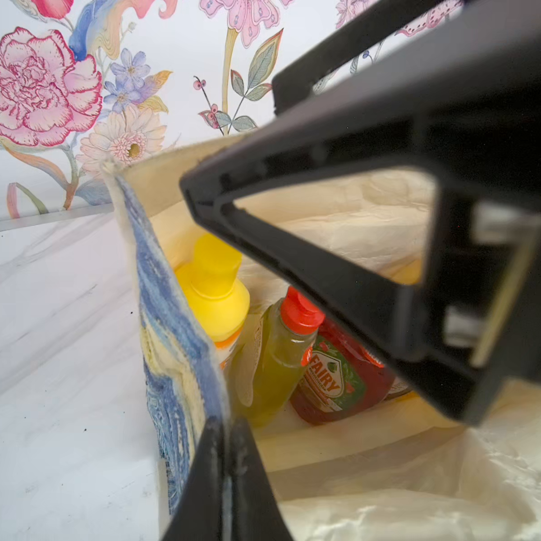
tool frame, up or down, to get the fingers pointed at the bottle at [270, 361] Move down.
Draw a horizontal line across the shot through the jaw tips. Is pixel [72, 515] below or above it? In the shot, pixel [72, 515] is below the jaw tips.
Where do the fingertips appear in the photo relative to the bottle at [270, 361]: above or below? In the photo, the fingertips are below the bottle at [270, 361].
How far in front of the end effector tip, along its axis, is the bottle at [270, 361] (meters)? 0.114 m along the approach axis.
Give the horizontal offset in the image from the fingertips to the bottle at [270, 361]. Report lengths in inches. Around 1.3 in to the right.
